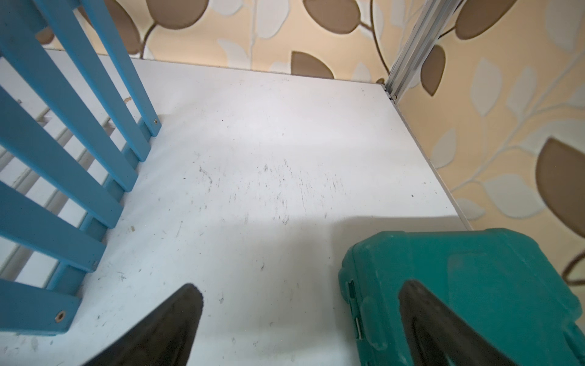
The photo places the teal plastic case @ 475,269 at a depth of 171 mm.
As for point 493,177 and point 108,231, the farther away is point 493,177.
From the viewpoint of this photo, point 467,75 is 314 mm away.
The scene depth at point 303,279 is 197 mm.
Point 147,105 lies at roughly 236 mm from the camera.
The scene depth at point 225,259 is 194 mm.
Relative to the camera, point 340,144 sits at a depth of 319 mm.
The estimated distance from point 225,259 to point 467,75 is 413 mm.
